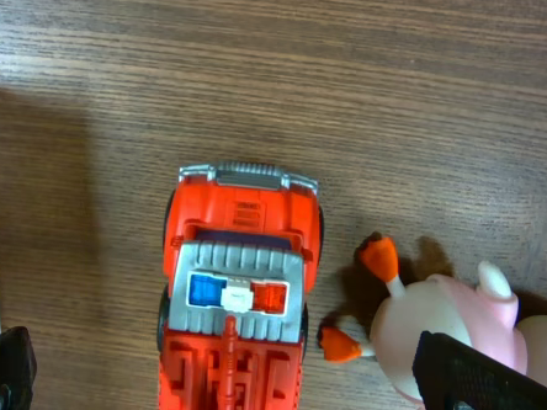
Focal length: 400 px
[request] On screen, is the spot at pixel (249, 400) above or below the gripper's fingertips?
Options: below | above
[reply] below
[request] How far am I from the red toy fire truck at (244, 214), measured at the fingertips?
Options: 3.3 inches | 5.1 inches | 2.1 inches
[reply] 2.1 inches
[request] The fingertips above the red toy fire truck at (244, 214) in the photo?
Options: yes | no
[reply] no
